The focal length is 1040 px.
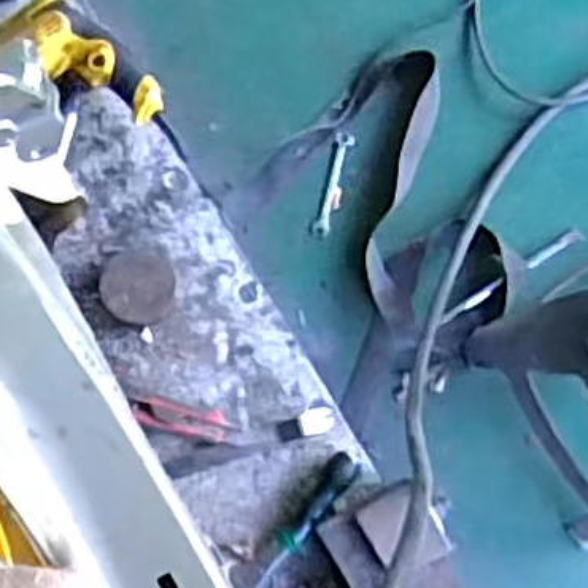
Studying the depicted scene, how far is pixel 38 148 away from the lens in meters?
0.559

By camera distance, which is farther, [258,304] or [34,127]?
[258,304]

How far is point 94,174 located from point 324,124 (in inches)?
24.56

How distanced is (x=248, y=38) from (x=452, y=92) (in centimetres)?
34.7

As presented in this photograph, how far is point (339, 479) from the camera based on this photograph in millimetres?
1065

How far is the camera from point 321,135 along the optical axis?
168.9 cm

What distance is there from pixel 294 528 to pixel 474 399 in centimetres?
61.8

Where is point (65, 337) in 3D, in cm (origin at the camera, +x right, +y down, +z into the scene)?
(-13.4, 2.6, 60.4)

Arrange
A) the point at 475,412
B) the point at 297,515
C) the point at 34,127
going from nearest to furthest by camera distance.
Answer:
the point at 34,127, the point at 297,515, the point at 475,412

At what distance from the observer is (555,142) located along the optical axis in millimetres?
1703

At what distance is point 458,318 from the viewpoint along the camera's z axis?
5.351 feet

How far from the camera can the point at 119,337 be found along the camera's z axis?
3.676 ft

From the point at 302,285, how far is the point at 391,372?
7.84 inches

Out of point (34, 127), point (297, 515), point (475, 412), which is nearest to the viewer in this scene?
point (34, 127)

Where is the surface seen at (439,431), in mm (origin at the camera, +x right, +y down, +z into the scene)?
(227, 216, 1634)

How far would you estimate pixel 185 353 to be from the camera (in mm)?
1113

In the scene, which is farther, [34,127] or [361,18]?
[361,18]

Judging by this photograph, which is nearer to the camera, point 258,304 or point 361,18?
point 258,304

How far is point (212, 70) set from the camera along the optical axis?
1756 mm

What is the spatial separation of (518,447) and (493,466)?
49 mm

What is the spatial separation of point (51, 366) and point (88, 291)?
1.719 ft

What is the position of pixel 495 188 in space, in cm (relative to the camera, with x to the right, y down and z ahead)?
(31.0, -16.2, 165.0)

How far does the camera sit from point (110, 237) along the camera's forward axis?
113.0 cm
